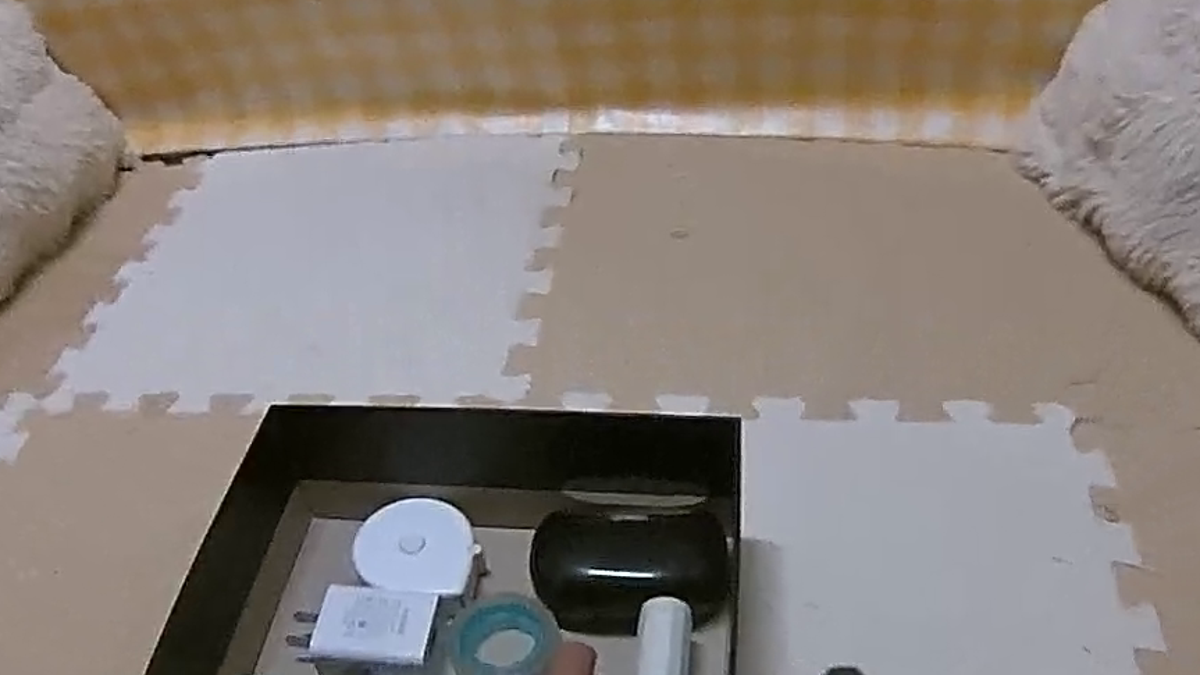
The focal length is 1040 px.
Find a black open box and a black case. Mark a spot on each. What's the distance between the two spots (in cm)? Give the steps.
Black open box: pixel (504, 426), depth ~ 41.7 cm
Black case: pixel (629, 565), depth ~ 40.1 cm
Gap in the image plane ~ 7.4 cm
Depth gap = 41.7 - 40.1 = 1.6 cm
Distance = sqrt(gap in the image plane**2 + depth gap**2) = sqrt(7.4**2 + 1.6**2) = 7.6 cm
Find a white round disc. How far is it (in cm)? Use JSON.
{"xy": [416, 544], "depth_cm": 42.6}
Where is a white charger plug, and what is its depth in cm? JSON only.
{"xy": [378, 621], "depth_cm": 39.0}
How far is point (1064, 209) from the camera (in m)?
0.623
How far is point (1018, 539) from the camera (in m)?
0.432
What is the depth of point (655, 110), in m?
0.716
